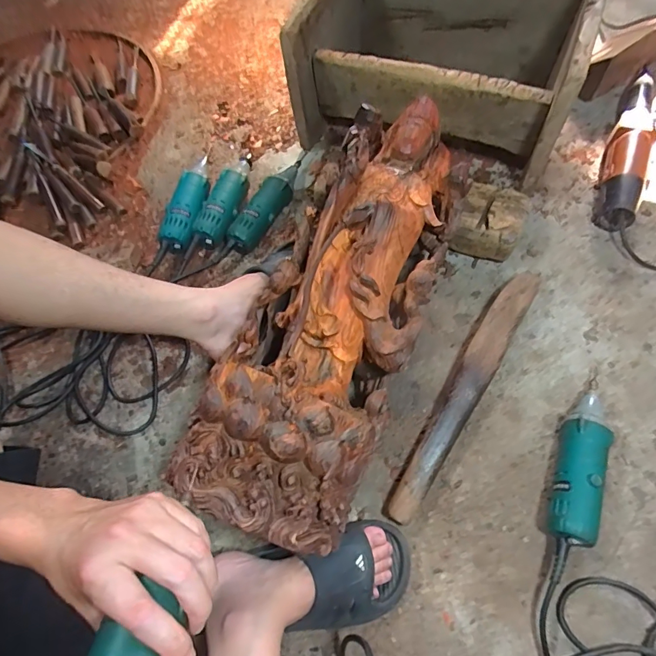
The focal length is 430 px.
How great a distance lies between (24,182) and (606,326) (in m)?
1.06

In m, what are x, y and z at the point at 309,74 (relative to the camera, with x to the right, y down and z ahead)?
(-0.031, -0.435, 0.735)

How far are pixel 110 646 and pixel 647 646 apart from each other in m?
0.55

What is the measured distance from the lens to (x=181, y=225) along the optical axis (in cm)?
71.4

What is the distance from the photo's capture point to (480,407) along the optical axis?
600 mm

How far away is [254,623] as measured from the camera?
421 mm

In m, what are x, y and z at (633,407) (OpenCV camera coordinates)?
(0.415, 0.109, 0.582)

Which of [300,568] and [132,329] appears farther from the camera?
[132,329]

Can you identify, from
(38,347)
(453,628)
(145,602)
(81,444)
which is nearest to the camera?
(145,602)

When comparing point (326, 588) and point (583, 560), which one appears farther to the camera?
point (583, 560)

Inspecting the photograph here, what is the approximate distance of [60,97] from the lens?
893mm

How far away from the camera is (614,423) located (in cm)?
57.5

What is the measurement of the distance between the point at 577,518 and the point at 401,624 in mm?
240

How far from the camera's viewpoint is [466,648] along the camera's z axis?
49.5 cm

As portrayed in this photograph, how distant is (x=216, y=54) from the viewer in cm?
102.4

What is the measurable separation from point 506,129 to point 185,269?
58.0 cm

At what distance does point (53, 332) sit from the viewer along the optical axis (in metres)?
0.70

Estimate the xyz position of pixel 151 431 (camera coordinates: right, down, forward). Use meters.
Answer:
(-0.259, 0.152, 0.628)

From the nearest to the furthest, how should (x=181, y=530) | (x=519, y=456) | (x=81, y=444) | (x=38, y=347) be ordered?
(x=181, y=530) < (x=519, y=456) < (x=81, y=444) < (x=38, y=347)

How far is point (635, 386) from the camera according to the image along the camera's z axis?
59.4 cm

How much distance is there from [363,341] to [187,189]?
18.02 inches

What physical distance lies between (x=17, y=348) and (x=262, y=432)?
1.695 ft
